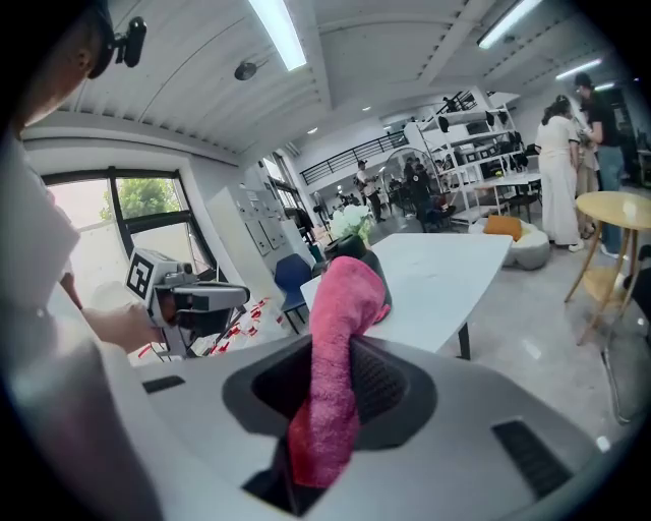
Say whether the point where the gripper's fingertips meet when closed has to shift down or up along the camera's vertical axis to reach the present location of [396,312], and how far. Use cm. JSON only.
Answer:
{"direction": "down", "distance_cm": 8.8}

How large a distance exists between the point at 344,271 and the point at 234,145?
10.651 feet

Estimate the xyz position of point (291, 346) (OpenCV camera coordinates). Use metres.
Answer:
(-0.023, 0.051, 0.080)

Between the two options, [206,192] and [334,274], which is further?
[206,192]

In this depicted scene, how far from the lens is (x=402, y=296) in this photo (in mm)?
410

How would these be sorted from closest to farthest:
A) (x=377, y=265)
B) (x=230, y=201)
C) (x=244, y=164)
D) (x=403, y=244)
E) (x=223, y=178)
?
(x=377, y=265) → (x=403, y=244) → (x=230, y=201) → (x=223, y=178) → (x=244, y=164)

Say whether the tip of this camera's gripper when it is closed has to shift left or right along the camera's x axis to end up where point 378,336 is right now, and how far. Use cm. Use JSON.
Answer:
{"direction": "right", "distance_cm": 11.4}

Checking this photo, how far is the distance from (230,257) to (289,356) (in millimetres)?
2048

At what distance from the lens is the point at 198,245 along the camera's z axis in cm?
163.0

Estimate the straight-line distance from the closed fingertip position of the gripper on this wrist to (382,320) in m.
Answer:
0.305

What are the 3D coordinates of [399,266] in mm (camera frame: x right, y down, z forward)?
(267, 32, 578)

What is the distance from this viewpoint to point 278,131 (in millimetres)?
2175

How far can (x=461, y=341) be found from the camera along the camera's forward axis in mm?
593

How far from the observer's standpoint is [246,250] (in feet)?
5.413

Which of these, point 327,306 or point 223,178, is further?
point 223,178

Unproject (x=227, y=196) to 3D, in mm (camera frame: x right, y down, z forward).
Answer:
(-1178, -690, 1468)

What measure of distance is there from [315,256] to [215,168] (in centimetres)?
257.8

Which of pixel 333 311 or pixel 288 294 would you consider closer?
pixel 333 311

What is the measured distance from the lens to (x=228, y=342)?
1.086m

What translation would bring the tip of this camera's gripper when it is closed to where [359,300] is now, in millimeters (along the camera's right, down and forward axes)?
(28, -21, 4)

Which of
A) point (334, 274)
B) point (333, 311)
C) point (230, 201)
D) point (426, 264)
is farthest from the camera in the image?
point (230, 201)

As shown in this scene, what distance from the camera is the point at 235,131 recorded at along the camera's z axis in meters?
1.758

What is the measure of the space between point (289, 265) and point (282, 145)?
2232 millimetres

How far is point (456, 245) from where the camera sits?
0.506m

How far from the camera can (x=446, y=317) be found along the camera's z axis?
272mm

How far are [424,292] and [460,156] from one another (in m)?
2.874

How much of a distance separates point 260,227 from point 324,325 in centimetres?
201.2
